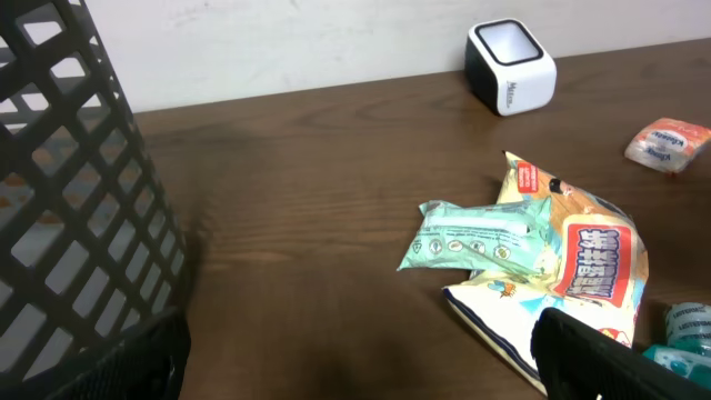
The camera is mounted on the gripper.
Prompt: Determine the left-right offset of the green packet from the fingertips. I need it in cm. No need to be exact. Spell it out.
Response: Right: ten centimetres.

Prompt: Determine the left-right offset of the snack bag @ [664, 146] from the fingertips. I need it in cm. No need to be exact. Spell it out.
Response: Right: thirty-two centimetres.

Prompt: How far is the green packet beyond where the jaws currently end, along the gripper axis? I need it in cm. No need to be exact. Spell it out.
Response: Seventeen centimetres.

